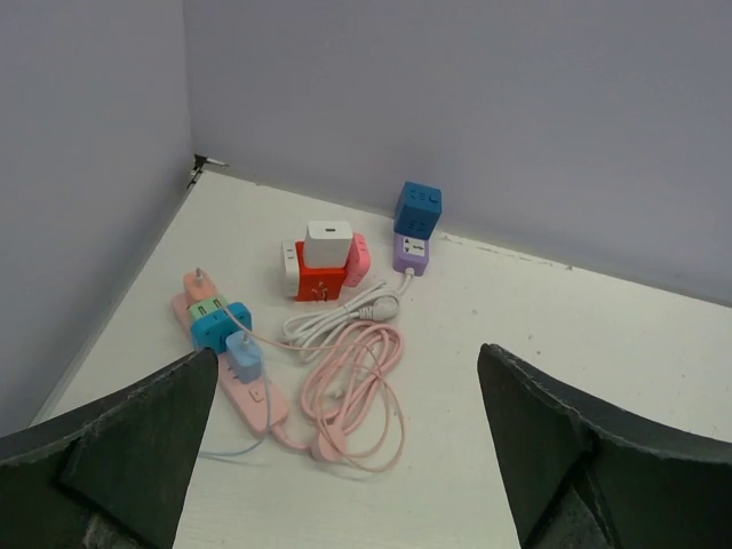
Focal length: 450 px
left/right distance from the fingertips to the pink power strip at pixel x=247, y=399
Roughly 127 mm left for the pink power strip at pixel x=247, y=399.
How far is the light blue plug at pixel x=245, y=353 displaced sideways from the gripper fingers?
It comes to 124 mm left.
Tell me the along-axis distance from the gripper's tips to the light blue plug at pixel x=245, y=353.
171 mm.
how much further does the gripper need to advance to be level with the pink power strip at pixel x=247, y=399
143 mm in the pointing direction.
